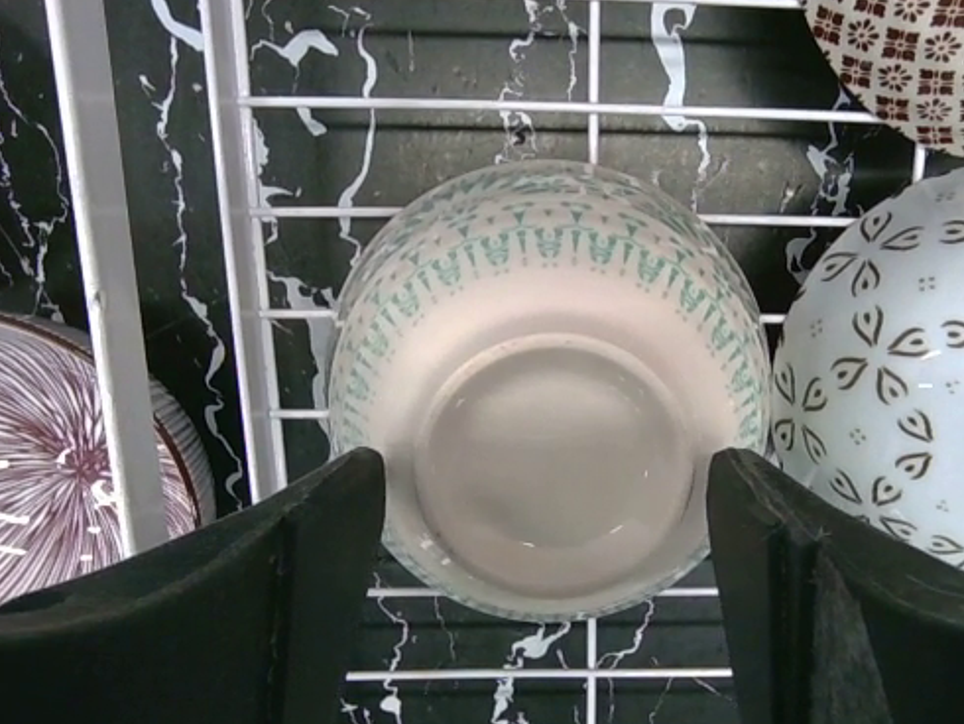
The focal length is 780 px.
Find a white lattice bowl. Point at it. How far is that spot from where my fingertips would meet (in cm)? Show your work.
Where the fingertips would meet: pixel (545, 462), depth ≈ 14.9 cm
White lattice bowl: pixel (549, 359), depth ≈ 13.9 cm
Forward = object depth - fingertip depth = 13.9 - 14.9 = -1.0 cm
Right of the fingertips ≈ 0.1 cm
Down from the fingertips ≈ -2.0 cm
Straight-line distance = √(forward² + right² + down²) = √((-1.0)² + 0.1² + (-2.0)²) = 2.2 cm
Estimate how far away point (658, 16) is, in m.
0.225
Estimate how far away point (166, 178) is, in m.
0.229
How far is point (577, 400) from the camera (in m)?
0.143
